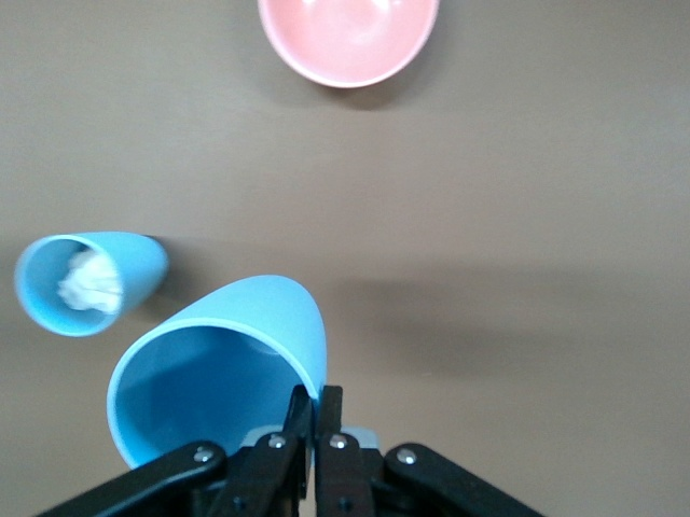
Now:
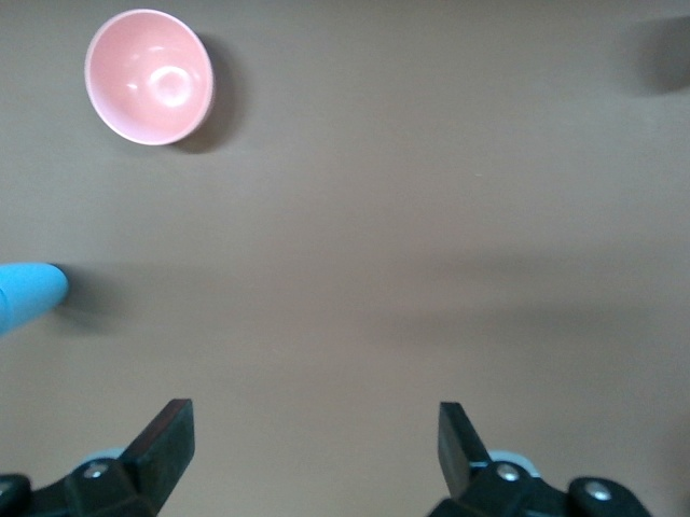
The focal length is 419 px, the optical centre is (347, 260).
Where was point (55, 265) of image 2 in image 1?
[155, 240]
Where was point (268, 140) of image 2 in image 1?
[470, 102]
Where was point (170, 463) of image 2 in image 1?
on the gripper
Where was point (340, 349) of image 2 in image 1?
[512, 382]
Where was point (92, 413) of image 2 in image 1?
hidden
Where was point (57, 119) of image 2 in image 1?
[186, 41]
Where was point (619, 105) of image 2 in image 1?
out of view
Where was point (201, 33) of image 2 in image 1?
out of view
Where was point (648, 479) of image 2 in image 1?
out of view
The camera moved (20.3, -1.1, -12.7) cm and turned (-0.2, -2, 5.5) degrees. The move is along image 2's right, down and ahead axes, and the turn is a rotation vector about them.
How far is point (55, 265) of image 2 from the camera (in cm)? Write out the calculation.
In image 1: (155, 240)
Lens distortion: small
Without the rotation = (155, 240) rotated by (0.2, 2, -5.5) degrees = (171, 256)
Parallax in x = 171 - 55 = 116 px
Pixels from centre = 171 - 347 = -176 px
Depth = (focal length × move right - pixels from centre × move ahead) / parallax = (419 × 20.3 - (-176) × (-12.7)) / 116 = (8505.7 - 2235.2) / 116 = 6270.5 / 116 = 54.1 cm
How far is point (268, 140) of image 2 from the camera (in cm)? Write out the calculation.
In image 1: (470, 102)
Lens distortion: small
Without the rotation = (470, 102) rotated by (0.2, 2, -5.5) degrees = (470, 87)
Parallax in x = 470 - 268 = 202 px
Pixels from centre = 470 - 347 = 123 px
Depth = (focal length × move right - pixels from centre × move ahead) / parallax = (419 × 20.3 - 123 × (-12.7)) / 202 = (8505.7 - (-1562.1)) / 202 = 10067.8 / 202 = 49.8 cm
